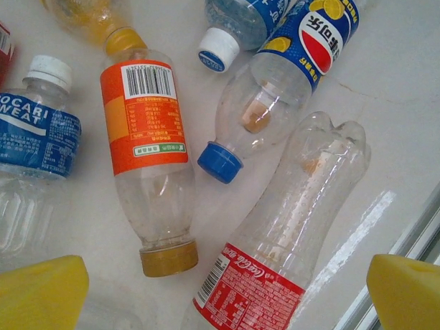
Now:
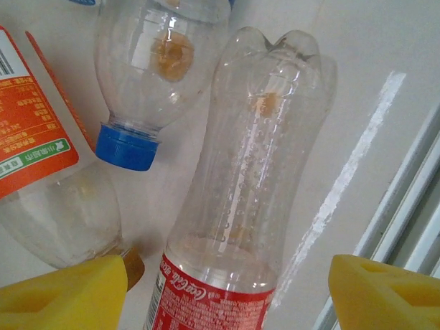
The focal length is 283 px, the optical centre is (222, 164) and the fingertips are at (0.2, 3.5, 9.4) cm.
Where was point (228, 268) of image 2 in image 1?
[282, 260]
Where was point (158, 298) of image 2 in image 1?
[218, 275]
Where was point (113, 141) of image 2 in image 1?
[217, 153]
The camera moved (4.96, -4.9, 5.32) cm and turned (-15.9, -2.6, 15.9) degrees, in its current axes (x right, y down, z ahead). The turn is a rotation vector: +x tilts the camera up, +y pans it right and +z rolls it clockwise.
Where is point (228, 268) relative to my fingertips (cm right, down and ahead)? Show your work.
In image 1: (282, 260)
Lens distortion: small
With the camera's turn undone = (282, 260) rotated by (15.9, 2.6, -15.9) degrees = (305, 159)
Shift in y = 159 - 268 = -109 px
Pixels from centre = 159 - 164 = -5 px
Depth = (focal length * move down - pixels from centre * move ahead) / shift = (283 * (-4.9) - (-5) * 5.32) / (-109) = (-1386.7 - (-26.6)) / (-109) = -1360.1 / (-109) = 12.5 cm
Right of the camera = (x - centre x) * depth / focal length = (228 - 222) * 12.5 / 283 = 0.3 cm
Down from the camera = (y - centre y) * depth / focal length = (268 - 164) * 12.5 / 283 = 4.6 cm
Offset = (right, down, depth) - fingertips = (0.3, 4.6, 12.5) - (0.2, 3.5, 9.4) = (0.1, 1.1, 3.1) cm
Between the fingers? no
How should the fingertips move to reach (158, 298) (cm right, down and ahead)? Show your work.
In image 1: (218, 275)
Lens distortion: small
With the camera's turn undone = (218, 275) rotated by (15.9, 2.6, -15.9) degrees = (249, 188)
Shift in y = 188 - 298 = -110 px
Pixels from centre = 188 - 164 = 24 px
Depth = (focal length * move down - pixels from centre * move ahead) / shift = (283 * (-4.9) - 24 * 5.32) / (-110) = (-1386.7 - 127.68) / (-110) = -1514.38 / (-110) = 13.8 cm
Right of the camera = (x - centre x) * depth / focal length = (158 - 222) * 13.8 / 283 = -3.1 cm
Down from the camera = (y - centre y) * depth / focal length = (298 - 164) * 13.8 / 283 = 6.5 cm
Offset = (right, down, depth) - fingertips = (-3.1, 6.5, 13.8) - (0.2, 3.5, 9.4) = (-3.3, 3.0, 4.4) cm
Between the fingers? no
